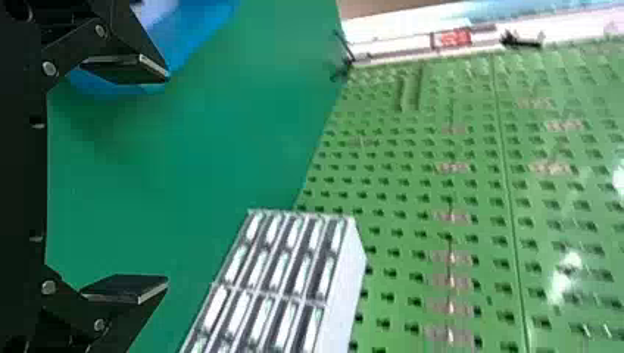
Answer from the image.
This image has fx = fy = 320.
(1) Is pixel (x=436, y=262) farther from the camera than pixel (x=401, y=55), or is it the other way around?
[a] pixel (x=401, y=55)
[b] pixel (x=436, y=262)
Solution: a
(2) Pick the farther one: pixel (x=261, y=66) or pixel (x=461, y=308).
[a] pixel (x=461, y=308)
[b] pixel (x=261, y=66)
Solution: b
(3) How far away does pixel (x=514, y=152) sit from the point where this was shot?
[a] 75.6 centimeters
[b] 219.5 centimeters
[c] 44.4 centimeters
[d] 128.8 centimeters
Solution: a
